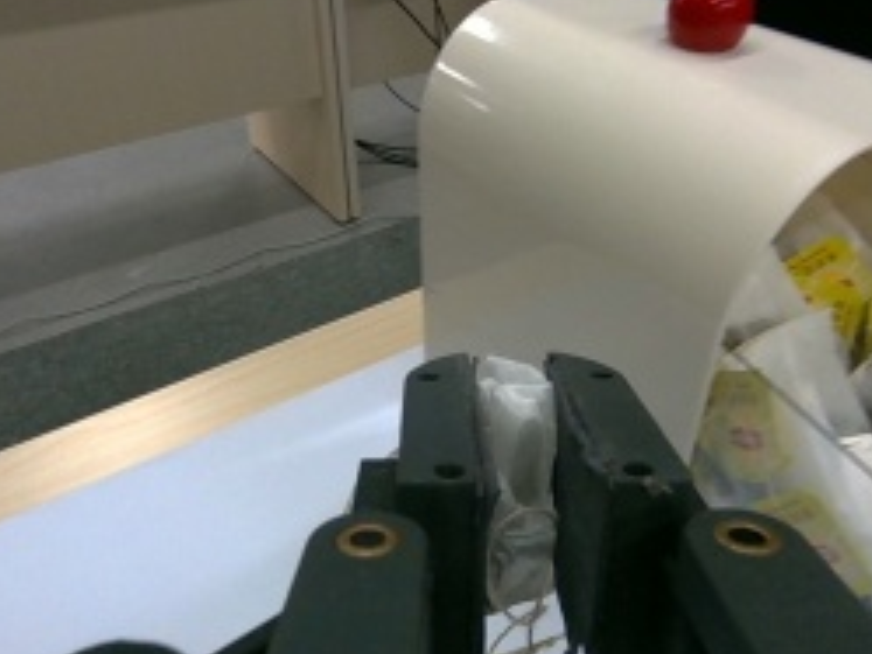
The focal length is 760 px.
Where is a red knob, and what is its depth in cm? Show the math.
Pixel: (712, 5)
Opposite edges: (670, 8), (754, 8)
Size in pixels = 754 - 670 = 84 px
True size: about 2.6 cm
Distance = focal length * true size / size in pixels = 760 * 2.6 / 84 = 23.5 cm
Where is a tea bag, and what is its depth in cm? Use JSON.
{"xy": [513, 470], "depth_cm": 10.1}
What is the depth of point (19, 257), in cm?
175.8
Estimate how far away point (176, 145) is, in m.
2.21
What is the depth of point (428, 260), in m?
0.33
